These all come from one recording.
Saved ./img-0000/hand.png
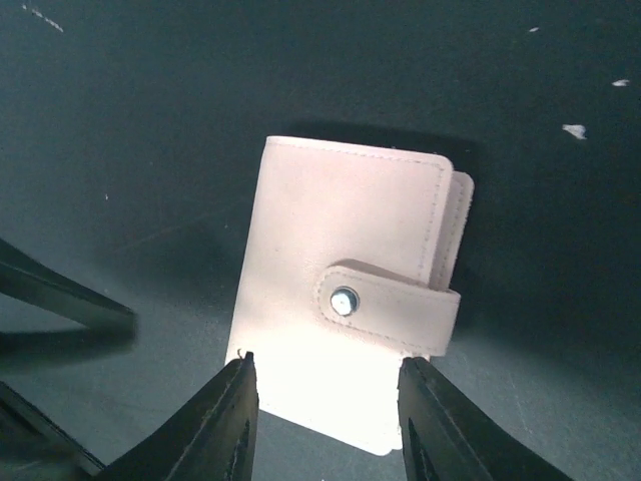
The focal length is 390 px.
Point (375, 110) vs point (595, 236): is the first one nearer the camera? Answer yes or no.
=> no
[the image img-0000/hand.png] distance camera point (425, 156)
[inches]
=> about 5.0 in
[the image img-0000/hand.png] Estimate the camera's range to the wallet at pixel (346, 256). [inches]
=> about 5.4 in
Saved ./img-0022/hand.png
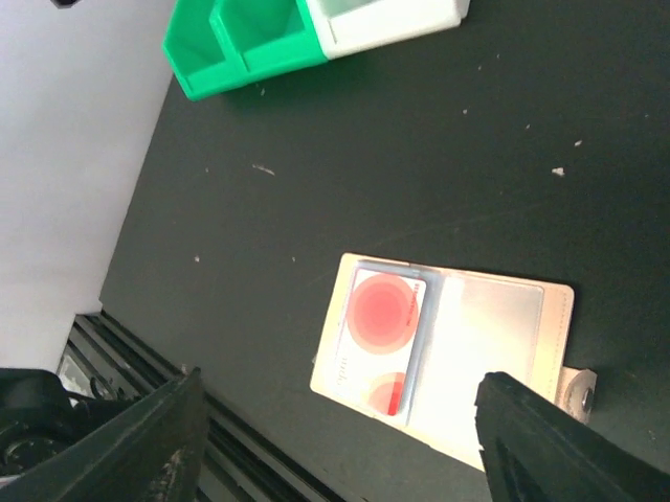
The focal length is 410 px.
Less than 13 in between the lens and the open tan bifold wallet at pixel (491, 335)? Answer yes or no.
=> yes
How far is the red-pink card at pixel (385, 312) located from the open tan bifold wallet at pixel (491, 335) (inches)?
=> about 2.7 in
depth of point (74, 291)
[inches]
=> about 25.8 in
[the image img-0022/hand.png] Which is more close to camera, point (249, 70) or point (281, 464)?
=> point (281, 464)
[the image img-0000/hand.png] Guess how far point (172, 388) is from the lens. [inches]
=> about 7.6 in
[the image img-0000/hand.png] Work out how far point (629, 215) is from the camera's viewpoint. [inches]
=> about 4.7 in
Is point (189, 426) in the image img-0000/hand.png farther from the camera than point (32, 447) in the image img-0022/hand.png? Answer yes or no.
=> no
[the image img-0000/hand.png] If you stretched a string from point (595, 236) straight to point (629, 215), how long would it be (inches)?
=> about 0.4 in
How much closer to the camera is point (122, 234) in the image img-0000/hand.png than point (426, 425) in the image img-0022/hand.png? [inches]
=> 1.4 in
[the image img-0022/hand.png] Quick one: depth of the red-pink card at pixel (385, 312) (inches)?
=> about 10.6 in
